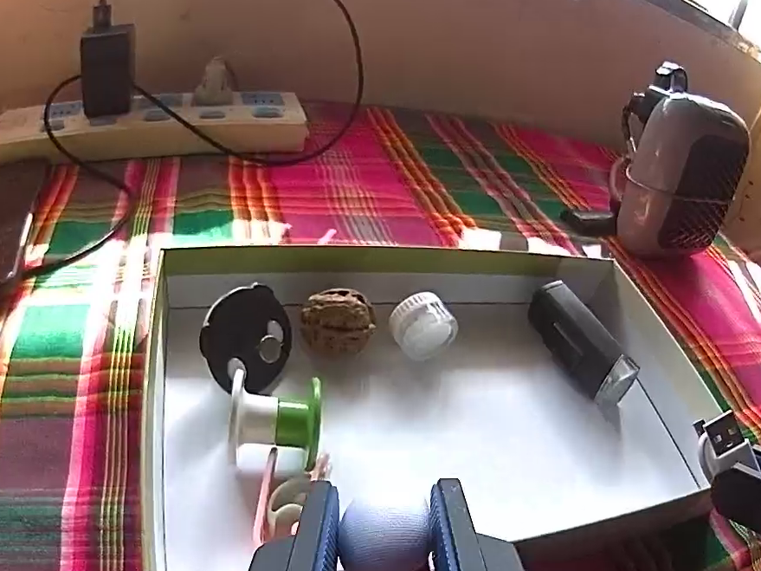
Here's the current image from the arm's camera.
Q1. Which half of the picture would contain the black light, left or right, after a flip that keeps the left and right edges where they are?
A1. right

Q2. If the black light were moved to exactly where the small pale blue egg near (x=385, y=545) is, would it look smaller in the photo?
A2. no

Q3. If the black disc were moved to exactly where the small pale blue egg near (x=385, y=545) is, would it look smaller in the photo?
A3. no

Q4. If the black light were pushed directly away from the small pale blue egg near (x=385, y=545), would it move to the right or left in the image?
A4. right

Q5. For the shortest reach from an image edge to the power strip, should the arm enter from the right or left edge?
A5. left

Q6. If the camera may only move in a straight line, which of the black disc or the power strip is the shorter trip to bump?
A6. the black disc

